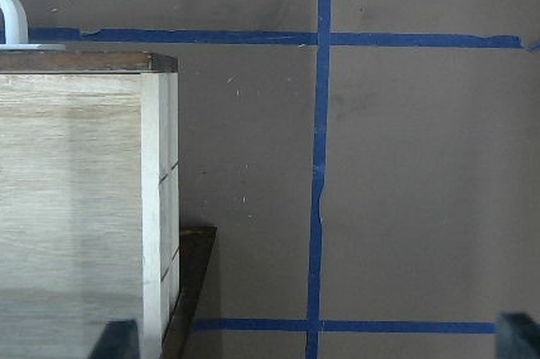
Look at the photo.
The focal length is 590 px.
Left or right of the claw is the handle?
Answer: Left
I'd like to know the vertical offset, gripper frame, from my fingers' line to the handle.
Answer: 3 inches up
What forward distance along the tool axis separates the fingertips from the handle?
Answer: Around 6 inches
